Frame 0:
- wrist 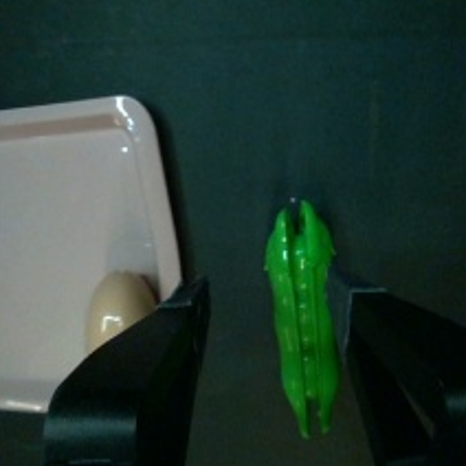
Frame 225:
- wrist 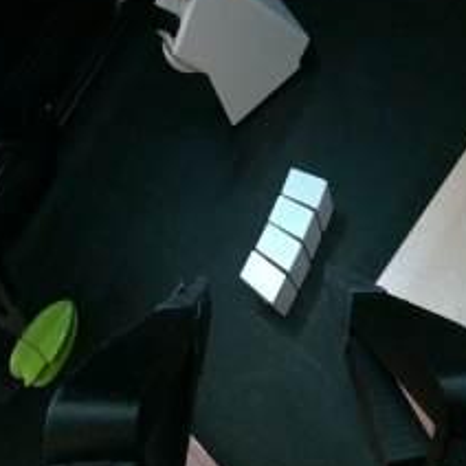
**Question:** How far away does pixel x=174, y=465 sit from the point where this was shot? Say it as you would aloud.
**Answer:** Ten centimetres.

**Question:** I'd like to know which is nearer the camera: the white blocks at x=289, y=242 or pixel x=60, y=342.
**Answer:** The white blocks at x=289, y=242.

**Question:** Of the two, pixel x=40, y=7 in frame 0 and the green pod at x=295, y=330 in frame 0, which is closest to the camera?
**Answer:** The green pod at x=295, y=330 in frame 0.

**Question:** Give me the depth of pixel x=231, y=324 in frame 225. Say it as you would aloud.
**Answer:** Thirty centimetres.

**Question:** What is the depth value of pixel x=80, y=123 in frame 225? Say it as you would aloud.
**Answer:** Fifty-one centimetres.

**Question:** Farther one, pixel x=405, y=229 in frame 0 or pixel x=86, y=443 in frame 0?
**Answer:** Pixel x=405, y=229 in frame 0.

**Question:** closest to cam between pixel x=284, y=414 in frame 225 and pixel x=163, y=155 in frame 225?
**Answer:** Pixel x=284, y=414 in frame 225.

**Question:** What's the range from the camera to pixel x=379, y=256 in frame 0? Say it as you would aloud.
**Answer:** Eighteen centimetres.

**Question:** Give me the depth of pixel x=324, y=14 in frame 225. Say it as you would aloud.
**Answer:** Thirty-six centimetres.

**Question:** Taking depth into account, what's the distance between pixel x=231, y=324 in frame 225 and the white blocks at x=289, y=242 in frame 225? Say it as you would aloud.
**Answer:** Eight centimetres.

